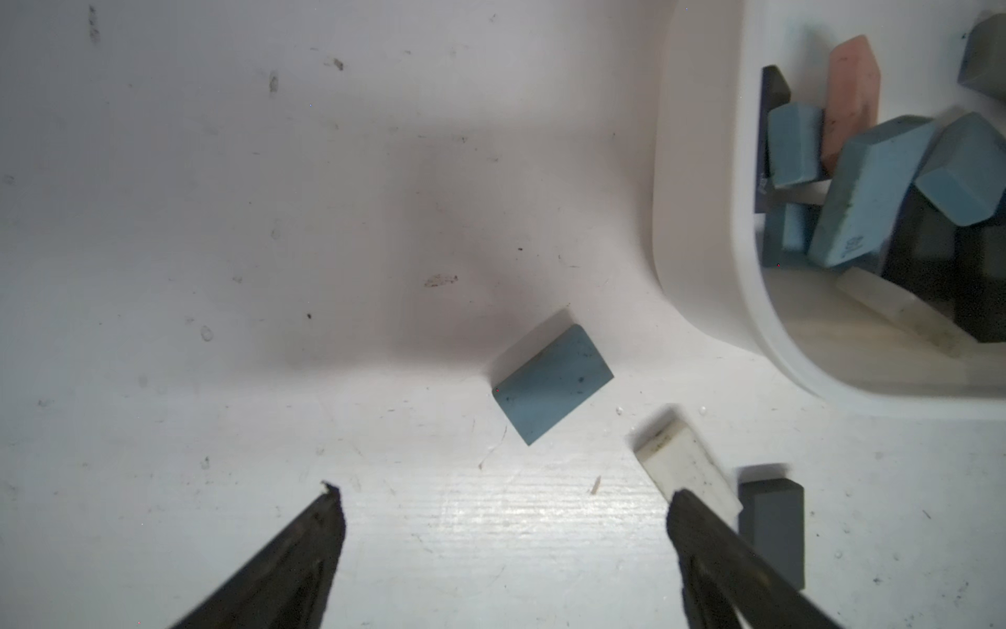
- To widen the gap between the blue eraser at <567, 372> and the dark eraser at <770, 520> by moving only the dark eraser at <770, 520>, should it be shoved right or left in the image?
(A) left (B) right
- (B)
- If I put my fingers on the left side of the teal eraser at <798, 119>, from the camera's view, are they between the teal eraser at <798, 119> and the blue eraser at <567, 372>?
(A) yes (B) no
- (A)
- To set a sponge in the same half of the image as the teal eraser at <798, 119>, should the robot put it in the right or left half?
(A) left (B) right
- (B)
